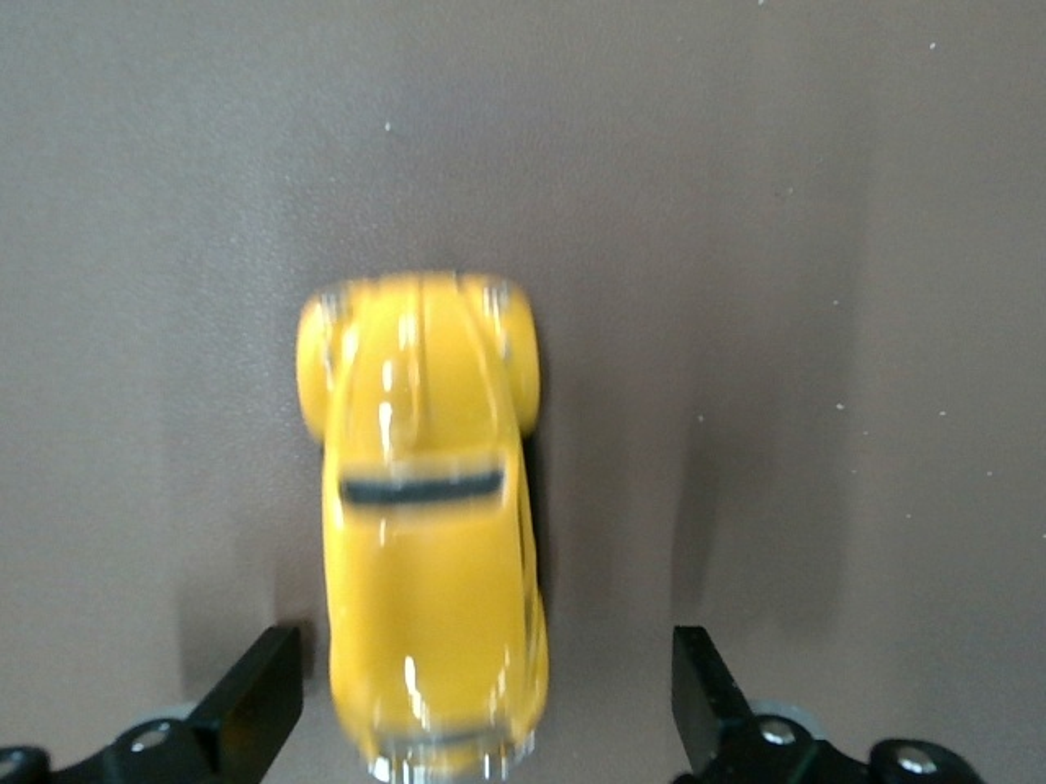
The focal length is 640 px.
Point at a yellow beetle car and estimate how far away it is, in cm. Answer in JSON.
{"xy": [419, 383], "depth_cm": 11.5}
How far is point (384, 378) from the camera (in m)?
0.12
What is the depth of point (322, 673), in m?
0.15
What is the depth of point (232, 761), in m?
0.12
